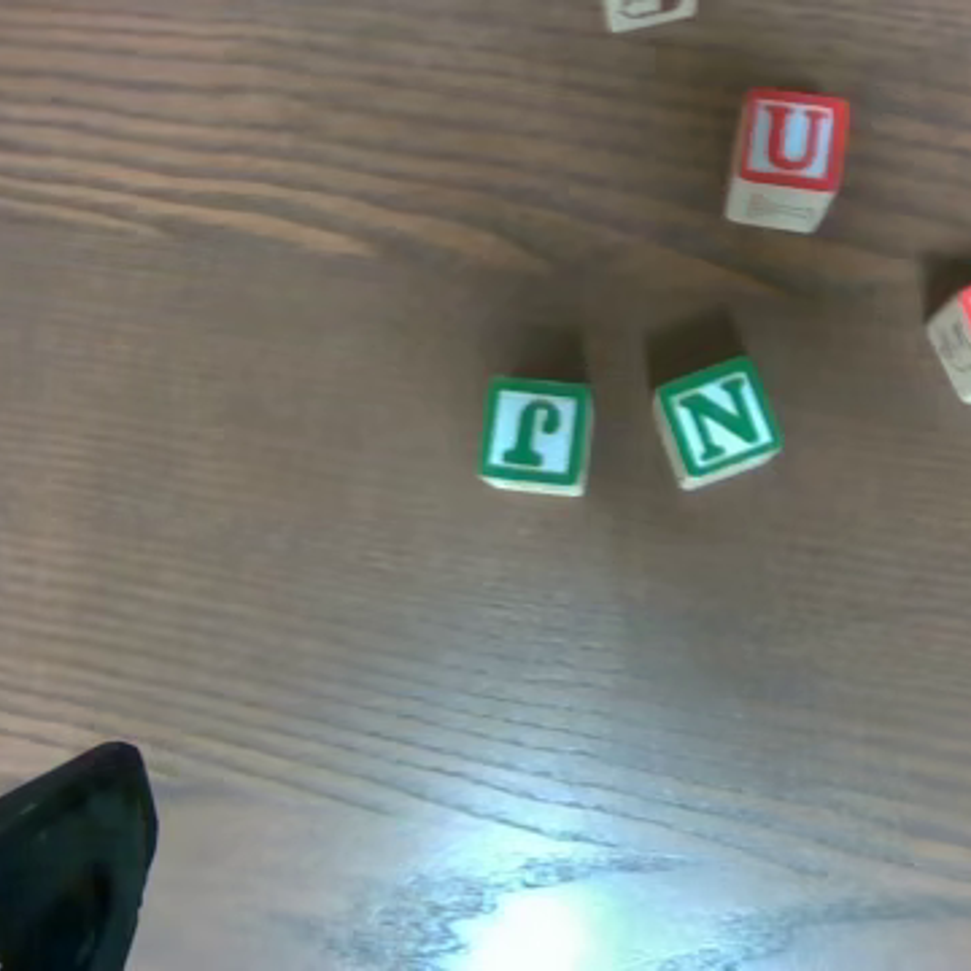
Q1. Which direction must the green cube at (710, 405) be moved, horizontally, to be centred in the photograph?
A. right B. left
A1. B

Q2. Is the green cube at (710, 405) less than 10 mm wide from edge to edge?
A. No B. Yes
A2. A

